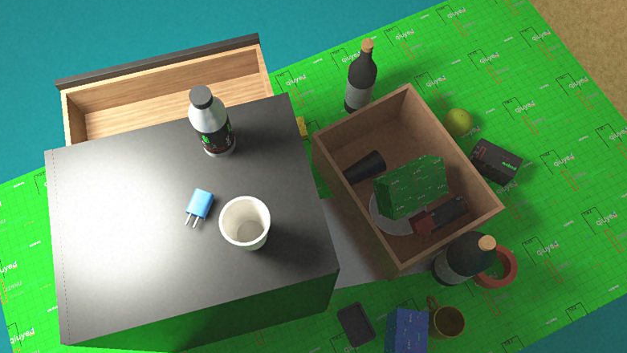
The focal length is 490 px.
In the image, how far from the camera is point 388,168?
1.389 meters

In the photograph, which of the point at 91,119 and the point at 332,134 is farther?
the point at 332,134

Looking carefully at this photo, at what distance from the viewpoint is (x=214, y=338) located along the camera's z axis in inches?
44.16

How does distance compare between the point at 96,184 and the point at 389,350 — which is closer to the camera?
the point at 96,184

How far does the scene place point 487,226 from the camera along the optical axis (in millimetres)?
1334

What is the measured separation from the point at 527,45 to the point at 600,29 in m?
0.199

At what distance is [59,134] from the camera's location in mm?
2170

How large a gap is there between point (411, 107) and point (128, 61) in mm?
1553

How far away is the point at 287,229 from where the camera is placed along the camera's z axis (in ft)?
2.372

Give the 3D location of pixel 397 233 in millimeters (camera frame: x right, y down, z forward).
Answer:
(222, 151, 1292)

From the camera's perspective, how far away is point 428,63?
1.518m

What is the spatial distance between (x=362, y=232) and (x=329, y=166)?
0.193 meters

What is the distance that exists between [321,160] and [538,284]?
0.646 m

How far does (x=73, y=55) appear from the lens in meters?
2.320

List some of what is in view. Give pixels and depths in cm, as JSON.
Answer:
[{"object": "can", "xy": [448, 213], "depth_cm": 125.5}, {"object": "tray", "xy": [356, 324], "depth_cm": 123.7}, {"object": "block", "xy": [421, 223], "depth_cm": 119.3}]

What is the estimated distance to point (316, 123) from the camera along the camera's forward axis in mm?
1442

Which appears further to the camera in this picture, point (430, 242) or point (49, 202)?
point (430, 242)

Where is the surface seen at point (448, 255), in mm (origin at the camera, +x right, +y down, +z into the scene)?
(309, 182, 1130)
